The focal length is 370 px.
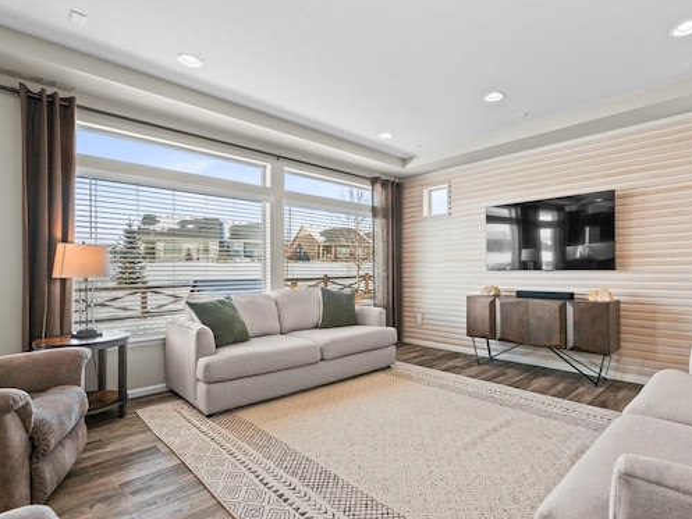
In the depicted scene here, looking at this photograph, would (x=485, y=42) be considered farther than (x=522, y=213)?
No

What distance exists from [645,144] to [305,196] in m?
3.67

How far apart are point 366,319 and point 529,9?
10.4ft

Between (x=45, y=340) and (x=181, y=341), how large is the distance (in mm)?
869

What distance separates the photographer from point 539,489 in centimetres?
177

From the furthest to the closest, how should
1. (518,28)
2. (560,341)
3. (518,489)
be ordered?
(560,341) > (518,28) > (518,489)

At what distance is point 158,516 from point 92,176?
9.26 feet

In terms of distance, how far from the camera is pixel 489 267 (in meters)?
4.53

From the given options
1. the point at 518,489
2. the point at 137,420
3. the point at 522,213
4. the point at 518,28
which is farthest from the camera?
the point at 522,213

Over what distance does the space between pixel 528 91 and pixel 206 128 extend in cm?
308

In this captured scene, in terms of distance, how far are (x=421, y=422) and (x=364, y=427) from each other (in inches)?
16.5

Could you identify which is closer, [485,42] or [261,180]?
[485,42]

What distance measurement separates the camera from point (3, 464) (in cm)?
161

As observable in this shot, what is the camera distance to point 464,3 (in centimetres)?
220

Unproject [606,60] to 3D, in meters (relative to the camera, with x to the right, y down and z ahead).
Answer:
(1.95, -1.49, 2.68)

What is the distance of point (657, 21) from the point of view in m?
2.24

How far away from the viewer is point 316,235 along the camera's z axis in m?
5.02

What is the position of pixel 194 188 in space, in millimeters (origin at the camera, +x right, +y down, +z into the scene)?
(-1500, -708, 3934)

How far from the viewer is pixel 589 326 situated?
3331 mm

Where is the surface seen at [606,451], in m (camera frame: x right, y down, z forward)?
(0.93, 0.69, 1.24)

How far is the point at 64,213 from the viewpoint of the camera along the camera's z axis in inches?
124

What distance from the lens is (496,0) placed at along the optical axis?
7.07 ft

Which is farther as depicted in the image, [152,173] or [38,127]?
[152,173]
